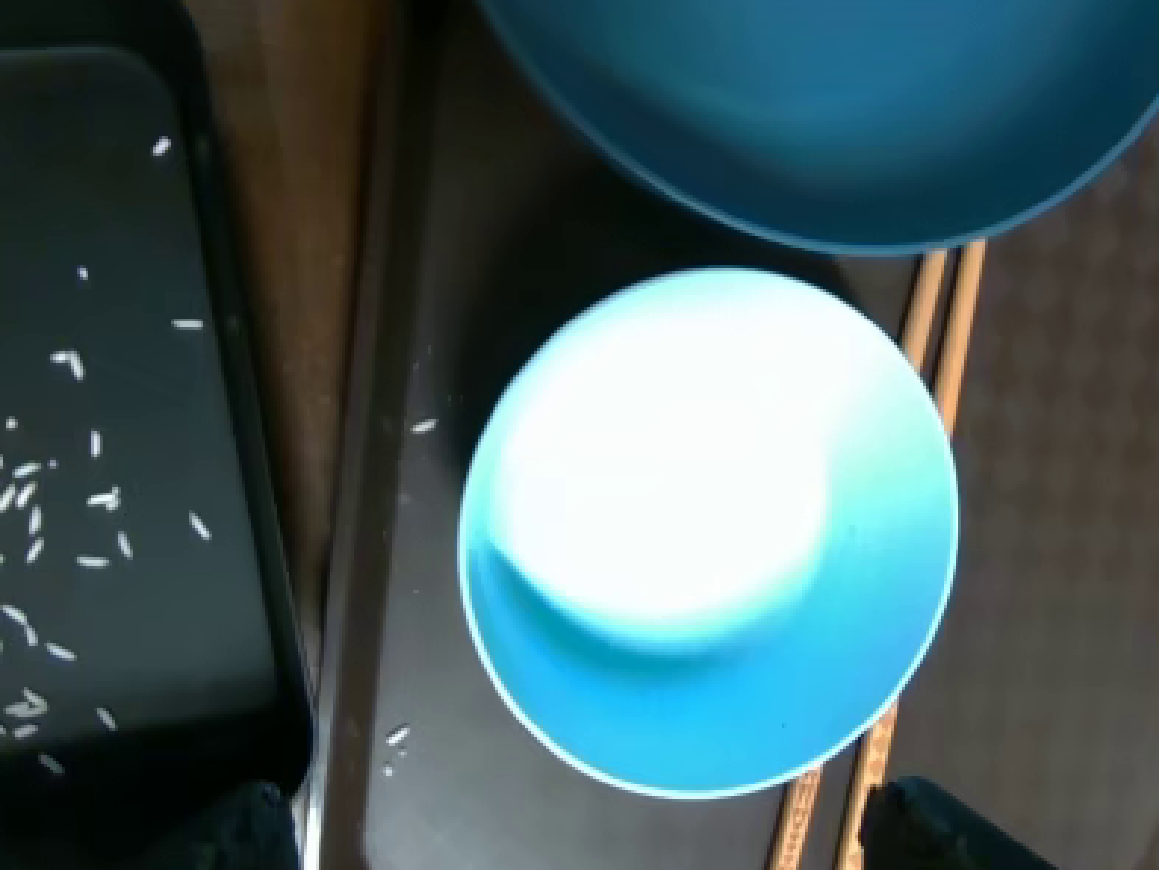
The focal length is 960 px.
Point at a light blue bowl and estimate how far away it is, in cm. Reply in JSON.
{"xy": [712, 535], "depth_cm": 26.1}
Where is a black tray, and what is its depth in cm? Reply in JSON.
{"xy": [184, 694], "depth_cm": 23.4}
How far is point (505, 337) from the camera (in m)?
0.24
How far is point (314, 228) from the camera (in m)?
0.23
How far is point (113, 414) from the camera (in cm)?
22.2
